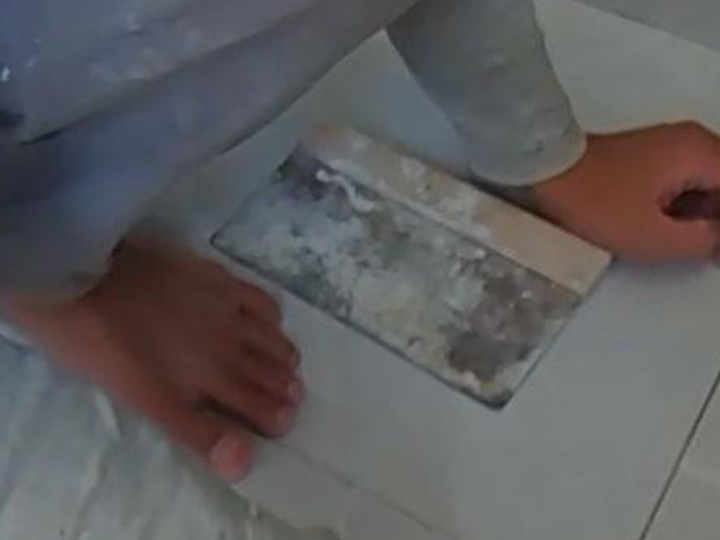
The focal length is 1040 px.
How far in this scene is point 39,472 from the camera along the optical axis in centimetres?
32.3

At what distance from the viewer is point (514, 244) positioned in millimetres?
574

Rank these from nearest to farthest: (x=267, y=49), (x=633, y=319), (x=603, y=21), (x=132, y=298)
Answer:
(x=267, y=49), (x=132, y=298), (x=633, y=319), (x=603, y=21)

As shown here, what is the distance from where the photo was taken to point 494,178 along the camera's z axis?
589mm

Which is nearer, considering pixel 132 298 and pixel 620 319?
pixel 132 298

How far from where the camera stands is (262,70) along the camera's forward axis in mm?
353

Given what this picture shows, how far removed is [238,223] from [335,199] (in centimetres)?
5.9

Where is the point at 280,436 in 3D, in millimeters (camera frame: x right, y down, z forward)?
(-39, 82, 518)

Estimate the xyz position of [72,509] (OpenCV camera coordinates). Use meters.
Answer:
(-0.087, 0.073, 0.323)

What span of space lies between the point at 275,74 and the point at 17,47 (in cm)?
8.5

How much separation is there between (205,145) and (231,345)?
0.18 meters

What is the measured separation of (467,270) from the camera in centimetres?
57.9

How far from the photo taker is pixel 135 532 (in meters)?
0.33

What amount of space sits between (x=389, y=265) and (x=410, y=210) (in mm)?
38

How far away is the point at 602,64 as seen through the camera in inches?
29.50

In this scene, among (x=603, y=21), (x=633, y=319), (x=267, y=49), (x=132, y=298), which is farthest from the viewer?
(x=603, y=21)

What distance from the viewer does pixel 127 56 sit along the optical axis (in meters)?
0.33

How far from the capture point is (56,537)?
320 millimetres

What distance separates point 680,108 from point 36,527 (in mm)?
552

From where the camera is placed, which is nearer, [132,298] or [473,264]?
[132,298]

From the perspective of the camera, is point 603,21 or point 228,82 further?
point 603,21

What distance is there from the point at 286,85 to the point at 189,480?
0.443ft

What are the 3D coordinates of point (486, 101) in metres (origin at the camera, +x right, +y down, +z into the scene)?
(0.068, -0.091, 0.557)
